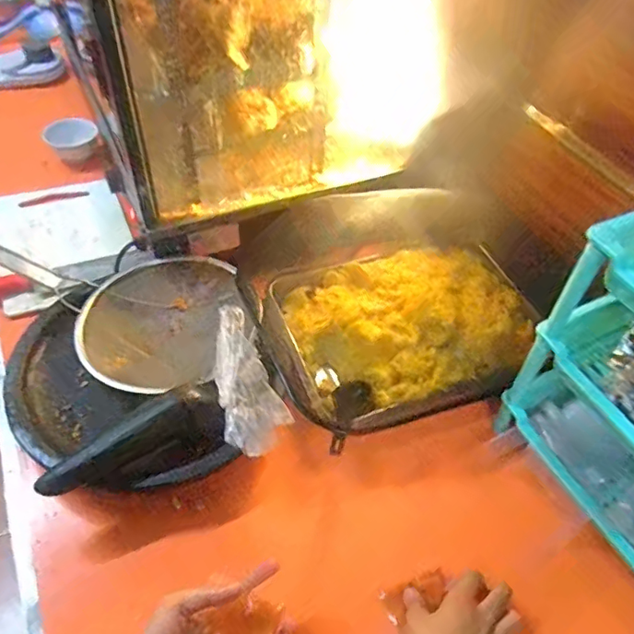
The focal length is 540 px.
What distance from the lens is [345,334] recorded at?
0.77 meters

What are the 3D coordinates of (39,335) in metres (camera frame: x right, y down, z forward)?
(-0.369, 0.025, 0.715)

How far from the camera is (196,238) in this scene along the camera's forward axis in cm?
80.7

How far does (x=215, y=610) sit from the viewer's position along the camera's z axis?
18.63 inches

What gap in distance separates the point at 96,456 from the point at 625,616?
2.207 ft

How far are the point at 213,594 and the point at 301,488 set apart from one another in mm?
171

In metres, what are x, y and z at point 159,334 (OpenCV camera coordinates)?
(-0.219, 0.024, 0.749)

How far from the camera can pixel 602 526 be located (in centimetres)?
60.1

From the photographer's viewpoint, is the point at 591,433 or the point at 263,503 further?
the point at 591,433

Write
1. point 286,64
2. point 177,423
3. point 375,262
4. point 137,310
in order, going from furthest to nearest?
point 375,262
point 137,310
point 286,64
point 177,423

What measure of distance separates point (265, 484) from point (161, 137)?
45.0cm

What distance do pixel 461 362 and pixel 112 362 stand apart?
46.4cm

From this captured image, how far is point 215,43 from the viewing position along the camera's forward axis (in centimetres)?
62.1

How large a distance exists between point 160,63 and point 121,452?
443 millimetres

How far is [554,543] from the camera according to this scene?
0.62 metres

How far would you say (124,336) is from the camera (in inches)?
28.66

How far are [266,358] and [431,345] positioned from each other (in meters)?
0.23

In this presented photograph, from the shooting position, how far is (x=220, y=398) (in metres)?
0.61

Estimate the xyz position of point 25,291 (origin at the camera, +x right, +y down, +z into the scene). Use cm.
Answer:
(-45.3, -3.9, 83.5)

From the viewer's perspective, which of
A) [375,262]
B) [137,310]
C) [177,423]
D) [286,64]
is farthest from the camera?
[375,262]

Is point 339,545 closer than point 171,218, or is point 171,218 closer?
point 339,545

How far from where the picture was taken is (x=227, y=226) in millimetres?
813
